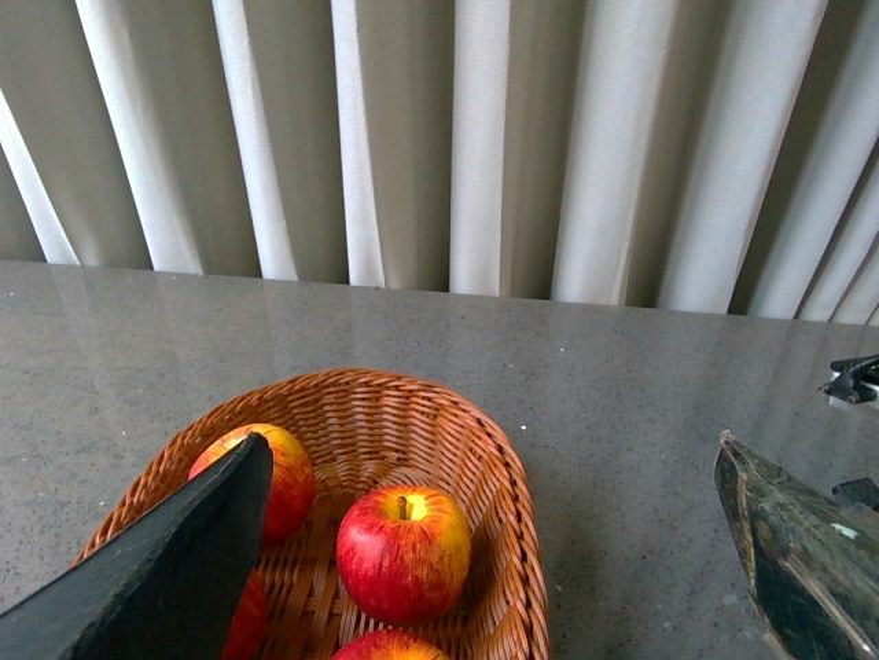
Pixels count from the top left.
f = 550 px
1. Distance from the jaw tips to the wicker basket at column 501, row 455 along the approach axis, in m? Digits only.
0.178
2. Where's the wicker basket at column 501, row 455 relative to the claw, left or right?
right
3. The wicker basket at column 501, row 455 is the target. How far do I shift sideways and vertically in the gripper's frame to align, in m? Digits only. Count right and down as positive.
(0.031, 0.162)
